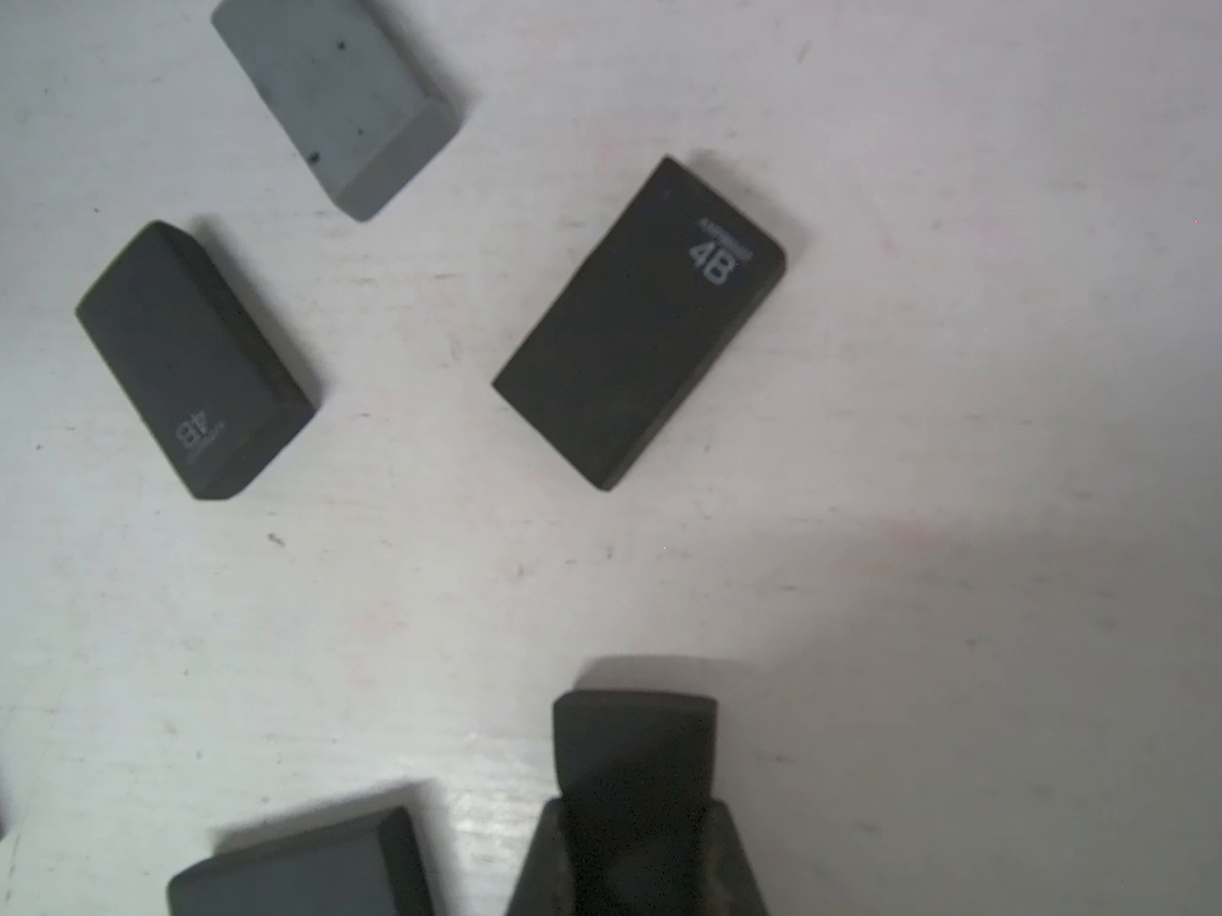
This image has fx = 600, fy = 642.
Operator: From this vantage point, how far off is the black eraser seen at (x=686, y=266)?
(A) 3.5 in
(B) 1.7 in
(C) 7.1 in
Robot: A
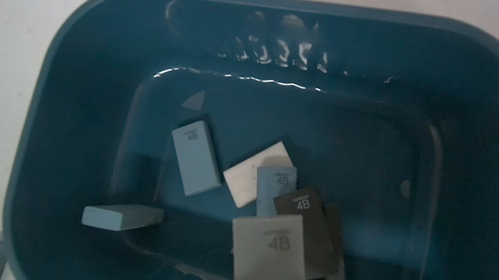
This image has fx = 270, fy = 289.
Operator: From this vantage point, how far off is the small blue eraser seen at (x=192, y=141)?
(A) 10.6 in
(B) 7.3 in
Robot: B
